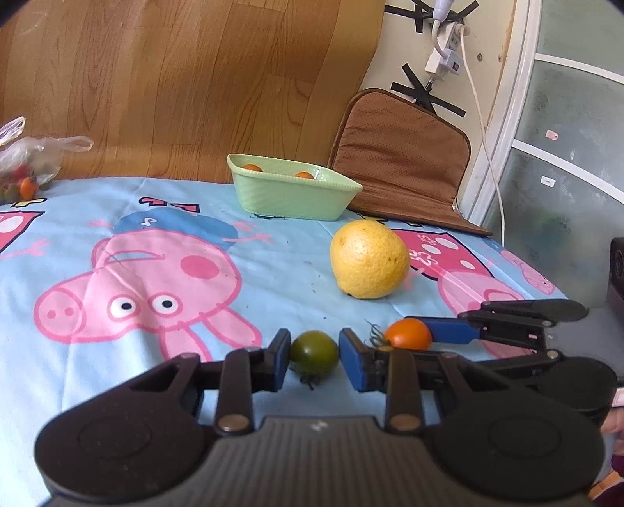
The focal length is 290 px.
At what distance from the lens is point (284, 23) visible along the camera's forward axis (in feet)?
1.144

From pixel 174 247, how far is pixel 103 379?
0.144 m

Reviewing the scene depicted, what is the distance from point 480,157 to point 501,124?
4.69 inches

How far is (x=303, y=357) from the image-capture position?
0.142 meters

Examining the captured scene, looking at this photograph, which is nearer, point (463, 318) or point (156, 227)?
point (463, 318)

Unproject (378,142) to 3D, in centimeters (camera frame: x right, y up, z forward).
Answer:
(11.8, 25.5, 54.1)

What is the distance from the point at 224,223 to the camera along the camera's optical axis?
0.297 metres

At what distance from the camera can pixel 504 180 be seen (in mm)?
633

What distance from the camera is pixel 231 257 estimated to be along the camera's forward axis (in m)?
0.243

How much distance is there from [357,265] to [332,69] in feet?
1.358

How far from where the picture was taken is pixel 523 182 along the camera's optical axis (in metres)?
0.580

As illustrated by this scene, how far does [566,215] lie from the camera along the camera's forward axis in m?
0.474

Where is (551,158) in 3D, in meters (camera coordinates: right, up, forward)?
(0.547, 0.261, 0.487)

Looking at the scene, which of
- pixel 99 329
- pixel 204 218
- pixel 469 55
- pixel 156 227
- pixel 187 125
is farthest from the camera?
pixel 469 55

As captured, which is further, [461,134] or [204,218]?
[461,134]

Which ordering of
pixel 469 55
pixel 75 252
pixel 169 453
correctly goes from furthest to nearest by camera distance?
pixel 469 55 > pixel 75 252 > pixel 169 453

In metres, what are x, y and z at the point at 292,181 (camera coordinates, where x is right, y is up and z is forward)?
(-0.031, 0.099, 0.319)

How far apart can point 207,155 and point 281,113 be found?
150 millimetres

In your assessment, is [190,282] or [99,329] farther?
[190,282]

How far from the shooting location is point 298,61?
402 millimetres

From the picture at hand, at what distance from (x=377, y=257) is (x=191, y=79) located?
419 millimetres

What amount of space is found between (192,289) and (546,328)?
24.0 cm

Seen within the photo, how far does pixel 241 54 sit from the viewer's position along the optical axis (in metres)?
0.364
